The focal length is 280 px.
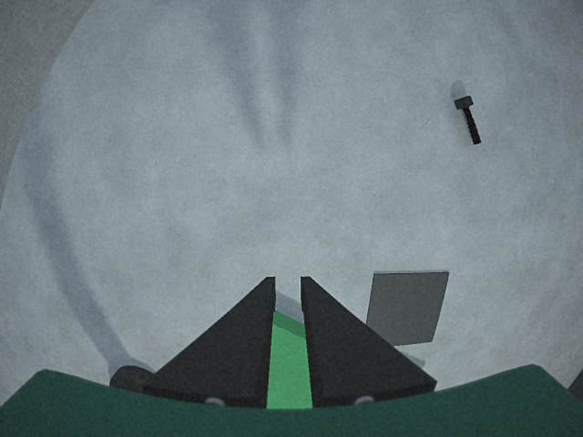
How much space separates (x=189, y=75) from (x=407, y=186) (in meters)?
0.23

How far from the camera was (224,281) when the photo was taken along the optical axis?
25.6cm

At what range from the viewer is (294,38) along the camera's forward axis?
218mm

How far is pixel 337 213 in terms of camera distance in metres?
0.25

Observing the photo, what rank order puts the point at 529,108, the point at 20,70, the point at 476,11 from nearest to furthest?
the point at 476,11 < the point at 529,108 < the point at 20,70

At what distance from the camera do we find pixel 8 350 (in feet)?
0.91

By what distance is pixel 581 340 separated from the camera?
30.3 cm

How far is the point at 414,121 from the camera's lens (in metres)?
0.23

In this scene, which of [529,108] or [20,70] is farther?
[20,70]

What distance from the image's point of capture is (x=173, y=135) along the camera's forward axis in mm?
231

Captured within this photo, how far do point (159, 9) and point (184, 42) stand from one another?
5.6cm

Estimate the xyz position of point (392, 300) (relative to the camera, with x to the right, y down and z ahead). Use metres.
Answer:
(0.101, 0.083, 0.261)

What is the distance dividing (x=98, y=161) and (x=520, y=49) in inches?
19.59

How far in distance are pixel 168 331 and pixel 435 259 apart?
29.2 cm

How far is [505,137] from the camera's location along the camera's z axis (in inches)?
9.29

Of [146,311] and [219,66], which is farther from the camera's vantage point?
[146,311]

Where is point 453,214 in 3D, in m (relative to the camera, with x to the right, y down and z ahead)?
(0.162, -0.004, 0.249)
